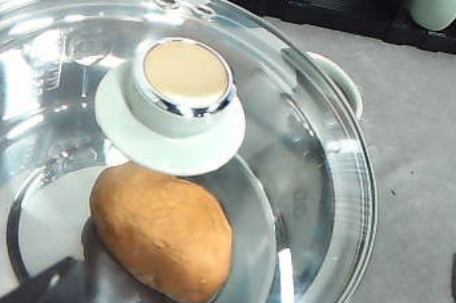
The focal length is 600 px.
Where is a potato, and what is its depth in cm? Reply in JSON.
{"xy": [162, 225], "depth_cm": 32.7}
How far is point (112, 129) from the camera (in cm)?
26.8
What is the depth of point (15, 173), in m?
0.373
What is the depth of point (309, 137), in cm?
38.4
